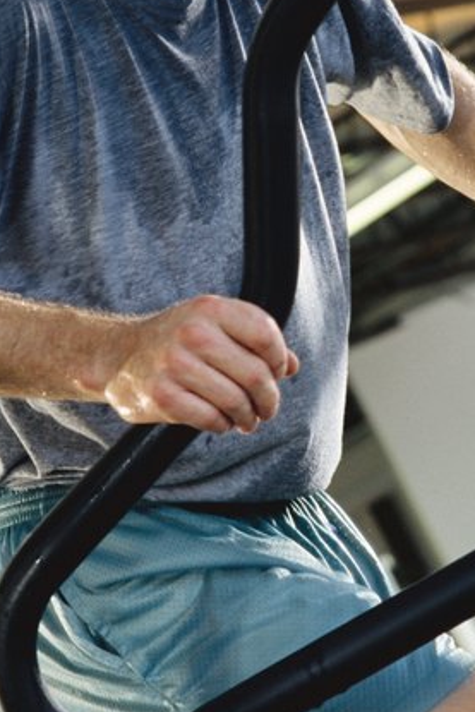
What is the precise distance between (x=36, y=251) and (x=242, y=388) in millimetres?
511

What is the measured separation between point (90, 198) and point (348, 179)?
6549 mm

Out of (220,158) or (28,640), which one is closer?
(28,640)

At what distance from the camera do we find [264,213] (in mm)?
1273

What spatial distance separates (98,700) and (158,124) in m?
0.52

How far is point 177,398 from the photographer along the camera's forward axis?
1158mm

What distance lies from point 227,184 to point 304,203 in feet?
0.26

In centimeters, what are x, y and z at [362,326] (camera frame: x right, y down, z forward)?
(68, -16, 984)

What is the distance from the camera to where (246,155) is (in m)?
1.30

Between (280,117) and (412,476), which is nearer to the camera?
(280,117)

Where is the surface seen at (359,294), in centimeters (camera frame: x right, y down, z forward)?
(68, -34, 1005)

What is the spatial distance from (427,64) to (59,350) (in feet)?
2.31

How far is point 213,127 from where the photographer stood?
5.46 feet

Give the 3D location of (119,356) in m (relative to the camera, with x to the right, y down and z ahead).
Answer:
(-0.08, 0.00, 1.22)

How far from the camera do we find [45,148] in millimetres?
1593

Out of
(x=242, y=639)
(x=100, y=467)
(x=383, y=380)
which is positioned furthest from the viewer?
(x=383, y=380)

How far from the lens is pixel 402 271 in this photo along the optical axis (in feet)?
33.0

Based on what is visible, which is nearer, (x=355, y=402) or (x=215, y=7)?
(x=215, y=7)

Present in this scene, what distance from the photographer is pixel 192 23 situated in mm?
1695

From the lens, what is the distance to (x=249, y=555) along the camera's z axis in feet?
5.15

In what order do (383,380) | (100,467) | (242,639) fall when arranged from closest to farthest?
(100,467) → (242,639) → (383,380)

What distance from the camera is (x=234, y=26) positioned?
172cm

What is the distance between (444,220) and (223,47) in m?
8.39
